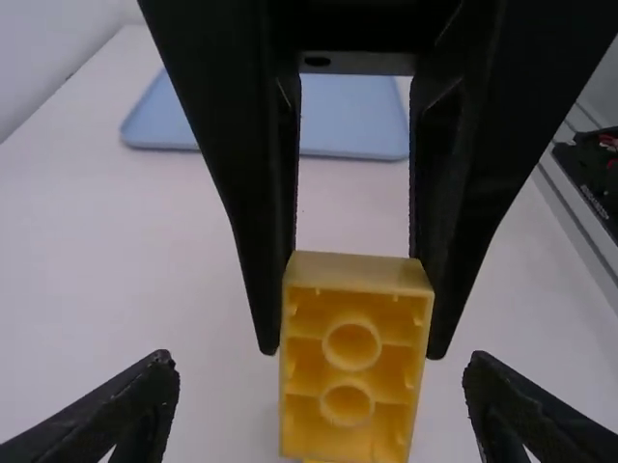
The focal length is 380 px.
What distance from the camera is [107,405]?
6.5cm

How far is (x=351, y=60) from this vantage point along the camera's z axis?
104 mm

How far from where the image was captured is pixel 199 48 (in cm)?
5.7

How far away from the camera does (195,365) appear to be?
286 mm

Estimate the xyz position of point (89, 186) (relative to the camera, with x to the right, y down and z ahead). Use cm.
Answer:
(-25.6, -5.5, 42.0)

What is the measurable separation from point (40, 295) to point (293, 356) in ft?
1.083

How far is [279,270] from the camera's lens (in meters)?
0.077

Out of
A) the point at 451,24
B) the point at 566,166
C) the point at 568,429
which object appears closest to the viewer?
the point at 568,429

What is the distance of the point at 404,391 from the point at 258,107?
0.069 m

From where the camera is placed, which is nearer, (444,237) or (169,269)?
(444,237)

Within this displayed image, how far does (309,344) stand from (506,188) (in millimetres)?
53

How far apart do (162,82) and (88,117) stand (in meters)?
0.128

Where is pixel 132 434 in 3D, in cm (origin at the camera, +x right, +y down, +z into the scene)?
(-4.0, 4.3, 8.0)

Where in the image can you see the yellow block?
(352, 358)

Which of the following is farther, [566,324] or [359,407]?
[566,324]

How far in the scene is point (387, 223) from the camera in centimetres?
40.6

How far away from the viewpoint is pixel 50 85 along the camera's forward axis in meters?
0.576

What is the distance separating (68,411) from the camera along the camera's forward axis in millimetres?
63
